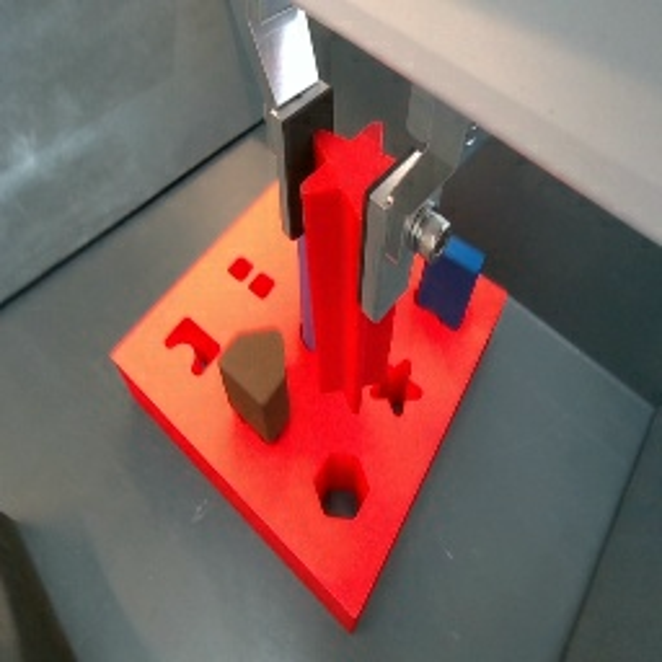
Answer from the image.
pixel x=484, y=190 distance from lens	38 cm
pixel x=365, y=306 camera range	14 cm
depth to pixel x=358, y=117	45 cm
pixel x=34, y=546 distance from viewpoint	29 cm
distance camera to pixel x=552, y=146	6 cm
pixel x=146, y=495 observed depth	31 cm
pixel x=254, y=409 depth value	25 cm
